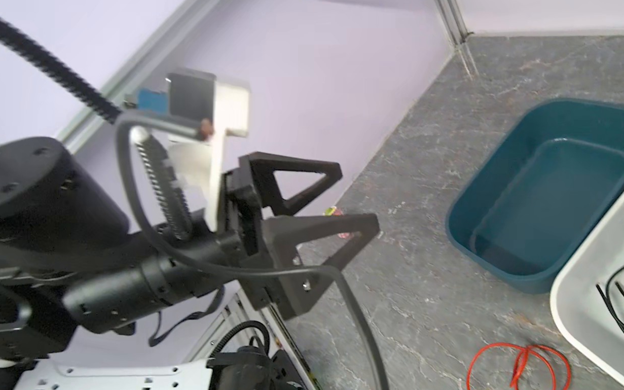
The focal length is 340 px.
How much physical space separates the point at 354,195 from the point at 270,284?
0.49m

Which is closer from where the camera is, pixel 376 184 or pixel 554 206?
pixel 554 206

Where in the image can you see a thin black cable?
(362, 323)

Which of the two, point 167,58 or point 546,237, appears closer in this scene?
point 546,237

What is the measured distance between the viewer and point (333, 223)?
8.99 inches

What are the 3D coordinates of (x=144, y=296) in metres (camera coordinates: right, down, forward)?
(-0.110, 0.066, 0.258)

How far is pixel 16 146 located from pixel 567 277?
0.43m

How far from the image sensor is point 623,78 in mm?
433

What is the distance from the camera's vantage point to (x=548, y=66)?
546 mm

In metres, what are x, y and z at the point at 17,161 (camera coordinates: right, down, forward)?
(-0.154, -0.015, 0.225)

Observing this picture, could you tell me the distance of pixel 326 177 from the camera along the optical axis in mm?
332

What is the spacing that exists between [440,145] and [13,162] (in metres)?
0.57

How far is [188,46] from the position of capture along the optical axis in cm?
62.0

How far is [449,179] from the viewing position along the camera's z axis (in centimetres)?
55.6

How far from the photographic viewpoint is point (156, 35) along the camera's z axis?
57.7 centimetres

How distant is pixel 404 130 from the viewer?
721 mm

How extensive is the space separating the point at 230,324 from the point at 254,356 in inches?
12.16

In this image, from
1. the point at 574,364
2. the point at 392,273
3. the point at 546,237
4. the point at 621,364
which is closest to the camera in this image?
the point at 621,364
